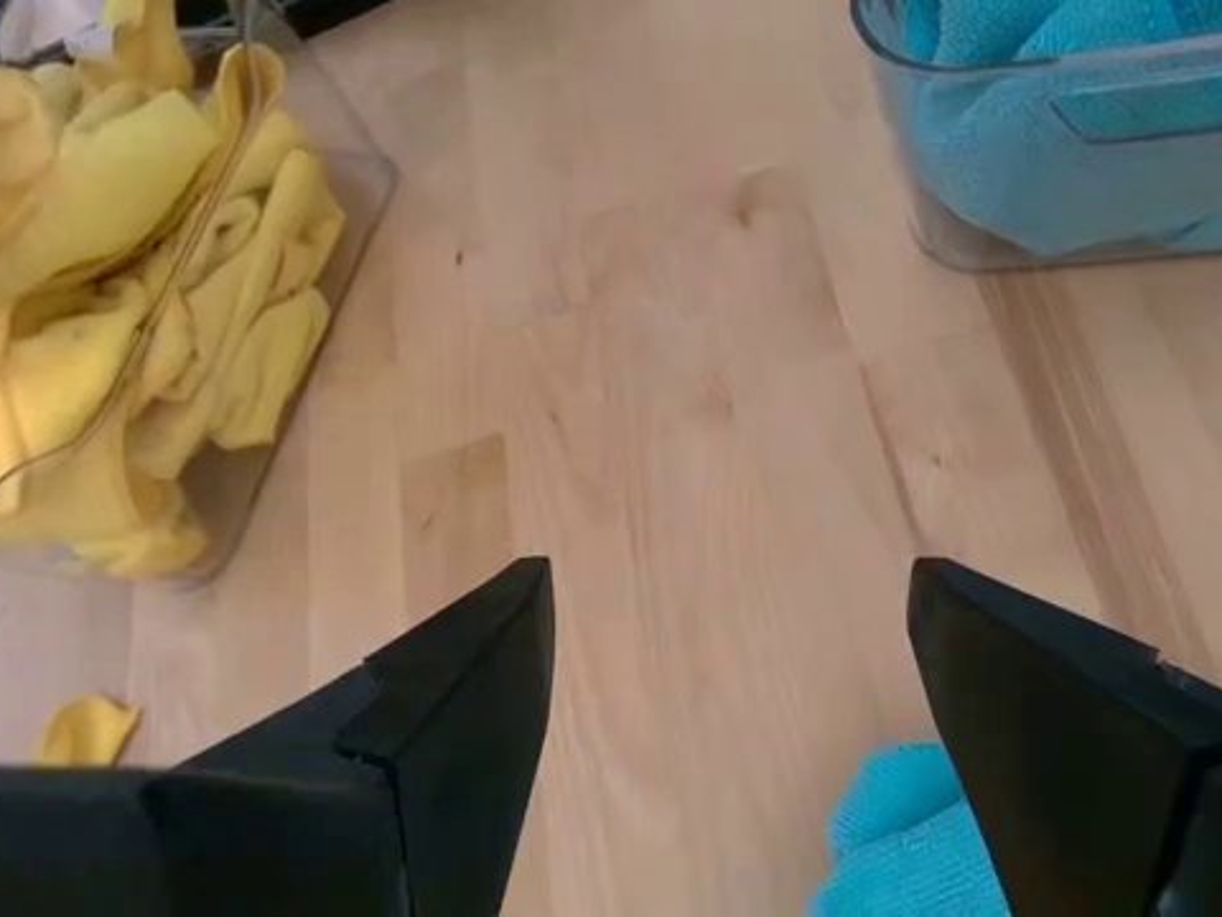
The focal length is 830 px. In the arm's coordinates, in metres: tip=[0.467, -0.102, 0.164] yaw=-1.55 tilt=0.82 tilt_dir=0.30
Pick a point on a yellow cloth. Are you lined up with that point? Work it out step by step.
Yellow cloth: pixel (90, 727)
Spot straight below the gripper: (853, 743)
Error right in the picture ≈ -0.313 m
Error up in the picture ≈ 0.018 m
Picture right, in the arm's axes = (cos(yaw), sin(yaw)) = (cos(-1.55), sin(-1.55)) = (0.021, -1.000)
Picture up, in the arm's axes = (-sin(yaw), cos(yaw)) = (1.000, 0.021)
Move = error right × picture right + error up × picture up = -0.313 × (0.021, -1.000) + 0.018 × (1.000, 0.021) = (0.011, 0.313) m
New position = tip + move = (0.467, -0.102) + (0.011, 0.313) = (0.478, 0.211) m
Distance to move = √(0.011² + 0.313²) = 0.313 m
Lined up (within 0.02 m)? 0.313 ≥ 0.02, so no
